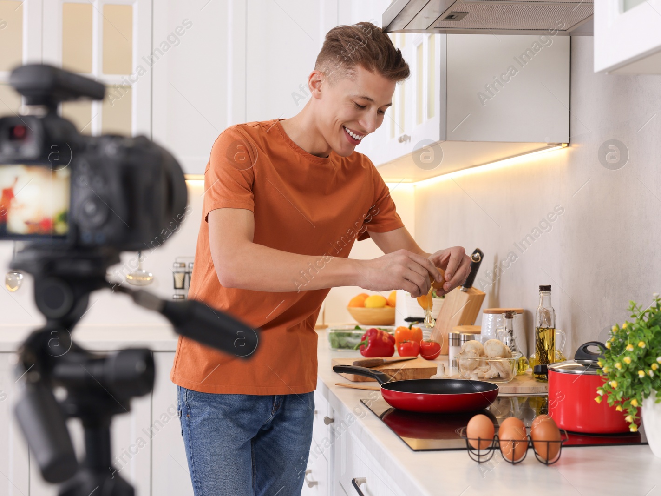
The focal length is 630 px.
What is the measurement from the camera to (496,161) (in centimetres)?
191

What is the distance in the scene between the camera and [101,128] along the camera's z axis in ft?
8.19

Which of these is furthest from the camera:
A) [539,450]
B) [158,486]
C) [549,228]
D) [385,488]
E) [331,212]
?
[158,486]

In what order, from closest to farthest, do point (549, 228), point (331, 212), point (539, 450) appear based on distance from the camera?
point (539, 450), point (331, 212), point (549, 228)

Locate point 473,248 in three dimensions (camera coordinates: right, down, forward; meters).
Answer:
(0.49, 0.00, 2.16)

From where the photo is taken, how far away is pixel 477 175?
2104 mm

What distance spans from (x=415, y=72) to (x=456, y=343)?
30.6 inches

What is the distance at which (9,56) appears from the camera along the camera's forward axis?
8.32 ft

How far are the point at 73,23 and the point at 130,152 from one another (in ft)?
8.51

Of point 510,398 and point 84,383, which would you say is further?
point 510,398

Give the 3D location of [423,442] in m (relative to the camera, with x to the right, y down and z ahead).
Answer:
(0.14, 0.30, 0.96)

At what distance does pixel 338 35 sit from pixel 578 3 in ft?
1.48

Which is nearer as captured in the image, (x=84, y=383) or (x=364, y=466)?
(x=84, y=383)

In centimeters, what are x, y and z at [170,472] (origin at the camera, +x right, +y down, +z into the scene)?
(-60, 84, 236)

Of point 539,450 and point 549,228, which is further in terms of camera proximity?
point 549,228

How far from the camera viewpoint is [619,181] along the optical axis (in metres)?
1.29

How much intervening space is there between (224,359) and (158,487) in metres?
1.45

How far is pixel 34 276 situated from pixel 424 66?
59.6 inches

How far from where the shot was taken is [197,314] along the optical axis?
0.31 metres

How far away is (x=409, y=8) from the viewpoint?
1.28 meters

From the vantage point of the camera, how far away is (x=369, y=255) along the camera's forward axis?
9.95 ft

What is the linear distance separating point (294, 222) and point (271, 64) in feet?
5.57

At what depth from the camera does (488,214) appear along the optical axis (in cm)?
201
